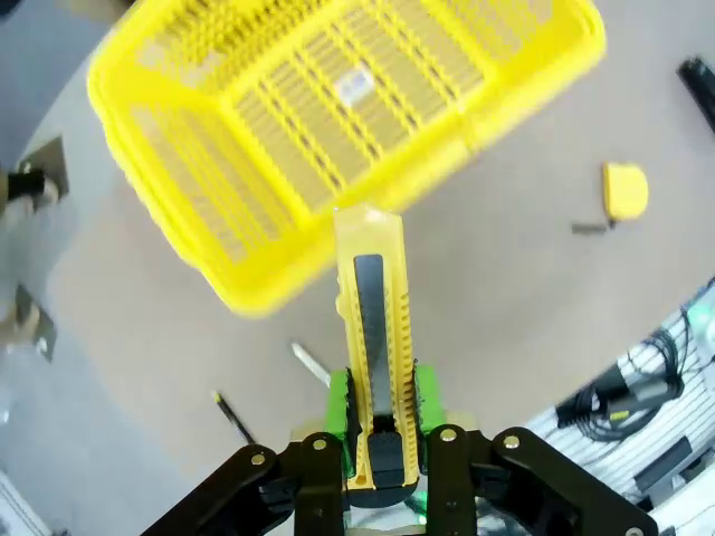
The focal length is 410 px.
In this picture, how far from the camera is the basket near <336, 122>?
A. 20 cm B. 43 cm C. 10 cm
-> B
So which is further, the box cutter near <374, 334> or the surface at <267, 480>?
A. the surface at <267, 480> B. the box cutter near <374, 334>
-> B
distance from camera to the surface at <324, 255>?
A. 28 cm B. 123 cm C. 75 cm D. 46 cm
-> A
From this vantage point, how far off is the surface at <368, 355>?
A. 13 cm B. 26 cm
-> A
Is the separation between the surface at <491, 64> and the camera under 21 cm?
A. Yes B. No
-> B
